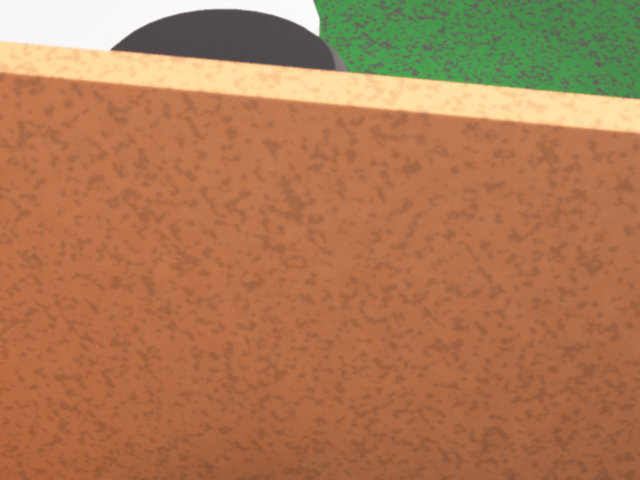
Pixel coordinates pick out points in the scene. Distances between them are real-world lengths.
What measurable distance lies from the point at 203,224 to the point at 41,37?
4.235 feet

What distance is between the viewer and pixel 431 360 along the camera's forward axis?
0.840 ft

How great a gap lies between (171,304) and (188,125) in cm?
4.9

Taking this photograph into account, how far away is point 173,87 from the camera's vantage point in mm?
218

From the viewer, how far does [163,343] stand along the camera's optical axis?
264 millimetres

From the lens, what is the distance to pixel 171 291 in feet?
0.83

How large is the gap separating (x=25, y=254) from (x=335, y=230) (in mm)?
69

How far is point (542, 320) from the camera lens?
244 millimetres

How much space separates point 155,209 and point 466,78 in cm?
205.8

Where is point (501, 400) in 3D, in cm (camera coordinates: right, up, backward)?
(4.1, -3.6, -26.1)

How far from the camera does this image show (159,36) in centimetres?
34.5

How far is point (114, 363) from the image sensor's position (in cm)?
27.1

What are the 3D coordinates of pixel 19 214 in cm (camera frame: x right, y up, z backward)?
(-6.3, 0.5, -24.4)

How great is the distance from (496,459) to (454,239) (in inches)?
2.70

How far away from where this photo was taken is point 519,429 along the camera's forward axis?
26.7 centimetres

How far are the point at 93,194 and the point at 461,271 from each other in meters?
0.08

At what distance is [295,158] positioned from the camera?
22.5 cm

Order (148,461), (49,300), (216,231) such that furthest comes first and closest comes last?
(148,461)
(49,300)
(216,231)

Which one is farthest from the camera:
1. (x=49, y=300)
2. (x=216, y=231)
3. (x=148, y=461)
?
(x=148, y=461)

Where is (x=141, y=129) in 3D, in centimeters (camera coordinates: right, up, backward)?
(-3.4, 2.1, -22.5)

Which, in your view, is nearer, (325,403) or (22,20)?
(325,403)

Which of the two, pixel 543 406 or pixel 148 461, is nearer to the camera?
pixel 543 406

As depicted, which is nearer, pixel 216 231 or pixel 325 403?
pixel 216 231
